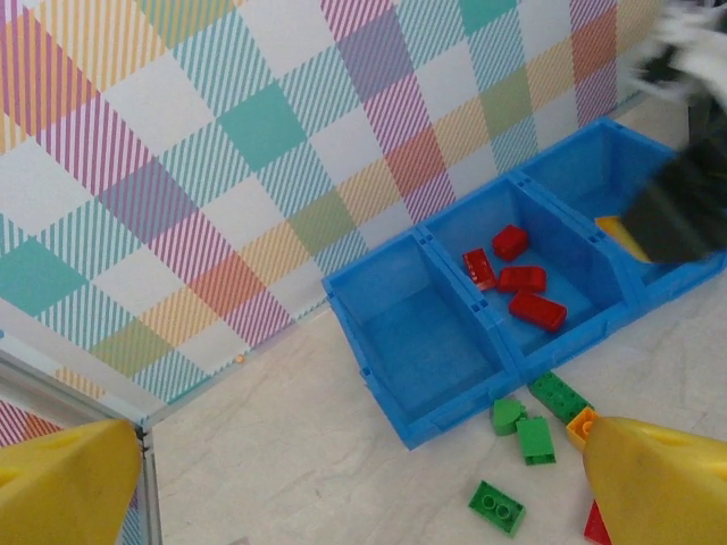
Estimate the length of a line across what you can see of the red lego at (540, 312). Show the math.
Real size ≈ 6.7 cm
Edge pixels: (512, 300), (564, 322)
Apparent size = √((564 − 512)² + (322 − 300)²) = 56 px
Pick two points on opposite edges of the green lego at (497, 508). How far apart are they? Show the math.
Real size ≈ 3.1 cm
Edge pixels: (489, 521), (506, 495)
Apparent size = √((506 − 489)² + (521 − 495)²) = 31 px
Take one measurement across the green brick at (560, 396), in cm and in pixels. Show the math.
Real size ≈ 3.5 cm
Edge pixels: (548, 409), (570, 387)
Apparent size = √((570 − 548)² + (409 − 387)²) = 31 px
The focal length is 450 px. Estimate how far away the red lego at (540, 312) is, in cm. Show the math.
Depth = focal length × real size ÷ apparent size = 450 × 6.7 ÷ 56 = 53.8 cm
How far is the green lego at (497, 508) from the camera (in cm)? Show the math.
Depth = focal length × real size ÷ apparent size = 450 × 3.1 ÷ 31 = 45.0 cm
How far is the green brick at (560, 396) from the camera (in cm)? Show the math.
Depth = focal length × real size ÷ apparent size = 450 × 3.5 ÷ 31 = 50.8 cm
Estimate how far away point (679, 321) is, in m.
0.514
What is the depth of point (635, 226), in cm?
28.7
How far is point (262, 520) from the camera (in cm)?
55.7
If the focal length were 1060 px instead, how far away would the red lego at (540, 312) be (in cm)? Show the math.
Depth = focal length × real size ÷ apparent size = 1060 × 6.7 ÷ 56 = 126.8 cm
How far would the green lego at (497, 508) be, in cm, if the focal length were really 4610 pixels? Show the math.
Depth = focal length × real size ÷ apparent size = 4610 × 3.1 ÷ 31 = 461.0 cm
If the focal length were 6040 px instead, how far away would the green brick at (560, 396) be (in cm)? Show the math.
Depth = focal length × real size ÷ apparent size = 6040 × 3.5 ÷ 31 = 681.9 cm
